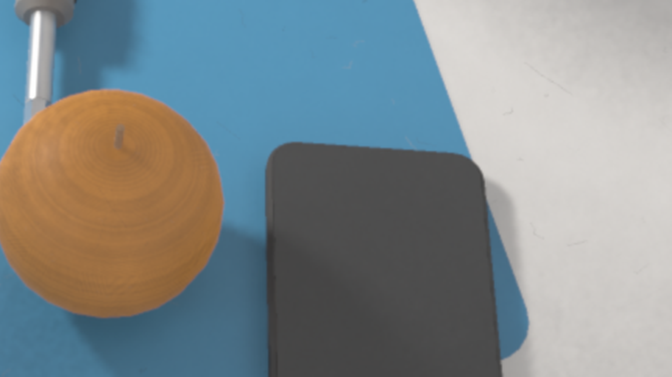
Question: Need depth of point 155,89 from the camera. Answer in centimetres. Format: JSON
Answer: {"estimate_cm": 68.2}

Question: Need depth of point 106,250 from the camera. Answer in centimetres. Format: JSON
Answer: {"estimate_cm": 58.1}

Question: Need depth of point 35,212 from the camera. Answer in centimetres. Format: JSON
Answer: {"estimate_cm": 58.3}

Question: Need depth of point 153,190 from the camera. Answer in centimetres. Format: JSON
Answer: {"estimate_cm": 58.4}

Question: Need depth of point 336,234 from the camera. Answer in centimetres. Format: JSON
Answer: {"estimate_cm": 65.3}

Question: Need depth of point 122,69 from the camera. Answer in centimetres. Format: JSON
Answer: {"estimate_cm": 68.4}

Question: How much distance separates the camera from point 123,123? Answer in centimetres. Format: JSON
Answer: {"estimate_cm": 59.2}

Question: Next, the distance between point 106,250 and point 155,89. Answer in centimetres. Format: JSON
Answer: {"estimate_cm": 11.5}

